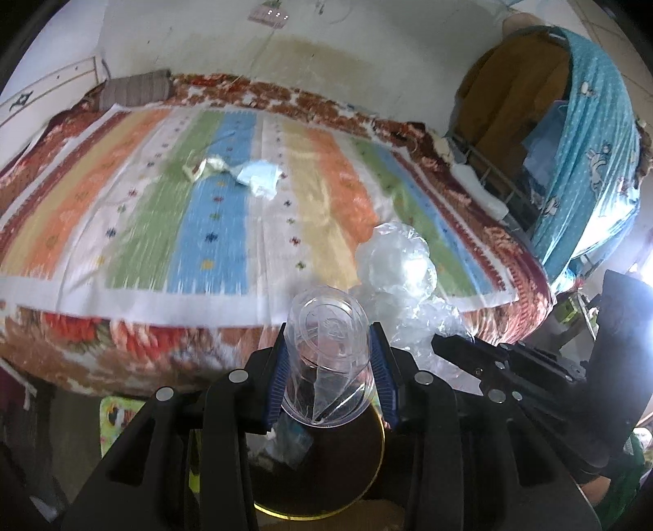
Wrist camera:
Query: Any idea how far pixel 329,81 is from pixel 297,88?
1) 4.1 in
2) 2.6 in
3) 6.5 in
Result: 3
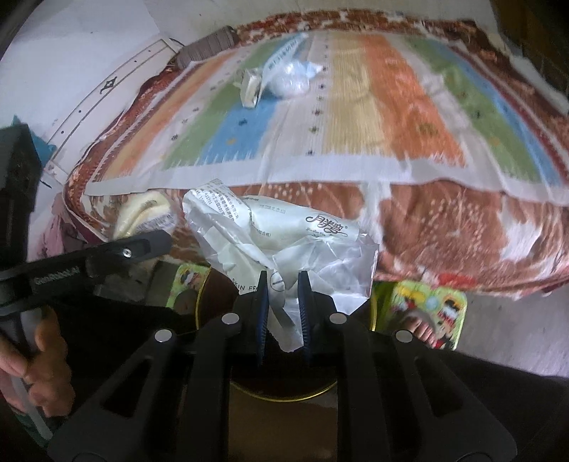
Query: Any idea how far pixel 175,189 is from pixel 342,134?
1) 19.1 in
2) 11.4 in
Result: 2
